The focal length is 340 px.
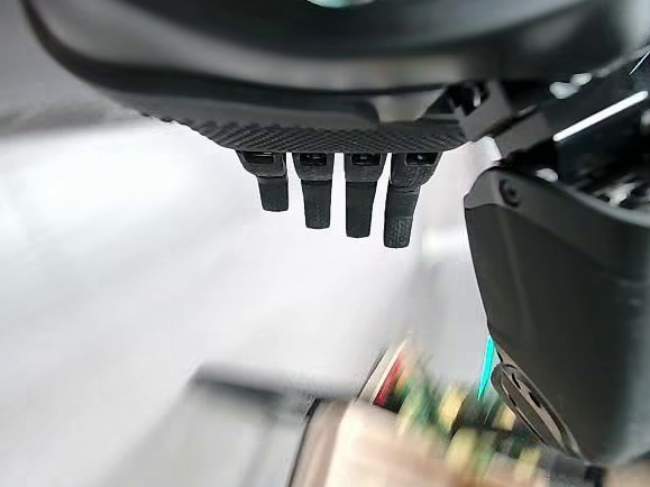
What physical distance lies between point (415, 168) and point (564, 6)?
0.265 ft

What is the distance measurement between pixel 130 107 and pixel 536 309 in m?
0.08

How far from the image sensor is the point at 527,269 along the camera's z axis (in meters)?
0.06

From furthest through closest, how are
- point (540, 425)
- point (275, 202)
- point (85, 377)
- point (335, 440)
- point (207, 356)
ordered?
point (207, 356)
point (85, 377)
point (335, 440)
point (275, 202)
point (540, 425)

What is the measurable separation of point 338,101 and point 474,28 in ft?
0.07

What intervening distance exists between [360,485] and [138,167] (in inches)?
26.76

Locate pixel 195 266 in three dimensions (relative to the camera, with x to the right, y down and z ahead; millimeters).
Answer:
(-284, 51, 755)

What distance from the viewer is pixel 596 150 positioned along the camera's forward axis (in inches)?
2.03

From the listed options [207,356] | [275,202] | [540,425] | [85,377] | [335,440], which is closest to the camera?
[540,425]

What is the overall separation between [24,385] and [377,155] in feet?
2.06

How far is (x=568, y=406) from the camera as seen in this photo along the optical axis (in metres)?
0.07

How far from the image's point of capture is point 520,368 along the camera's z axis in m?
0.08

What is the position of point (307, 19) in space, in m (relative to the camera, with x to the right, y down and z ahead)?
(-0.002, -0.028, 0.044)

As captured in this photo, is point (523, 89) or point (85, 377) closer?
point (523, 89)

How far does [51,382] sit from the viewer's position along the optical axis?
513 millimetres

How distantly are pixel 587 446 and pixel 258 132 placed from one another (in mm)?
97

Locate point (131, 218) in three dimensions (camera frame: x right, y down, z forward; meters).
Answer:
(-0.364, -0.047, 0.654)

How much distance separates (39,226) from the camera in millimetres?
533

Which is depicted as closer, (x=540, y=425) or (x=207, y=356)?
(x=540, y=425)

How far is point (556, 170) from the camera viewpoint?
0.05 meters

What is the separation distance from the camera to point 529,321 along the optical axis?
0.07 metres

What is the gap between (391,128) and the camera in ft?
0.24

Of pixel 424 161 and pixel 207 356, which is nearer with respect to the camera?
pixel 424 161
